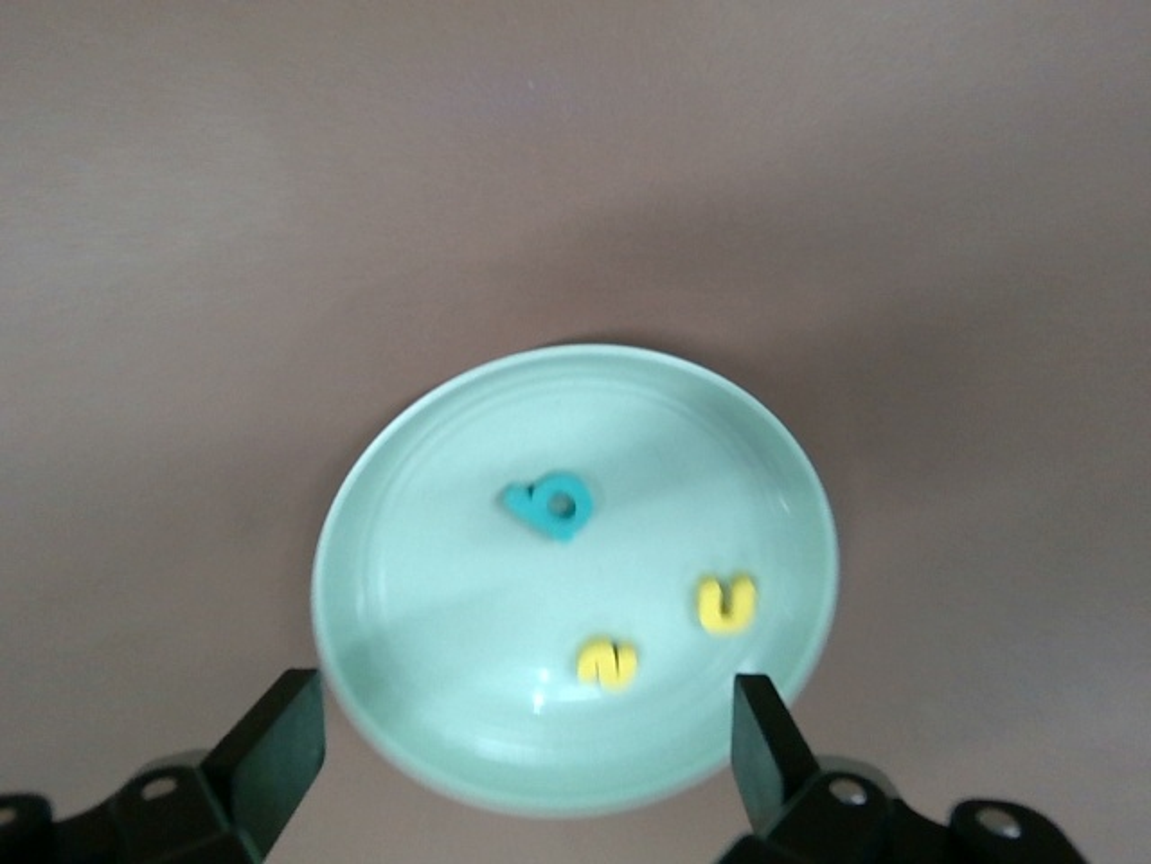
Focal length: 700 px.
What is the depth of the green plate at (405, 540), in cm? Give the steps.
True size ≈ 19.7 cm
Opposite edges: (312, 581), (837, 581)
Apparent size = 837 − 312 = 525 px
Distance = focal length × true size / apparent size = 700 × 19.7 / 525 = 26.3 cm
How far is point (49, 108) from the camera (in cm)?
21.9
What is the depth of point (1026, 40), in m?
0.241
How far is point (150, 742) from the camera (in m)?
0.295
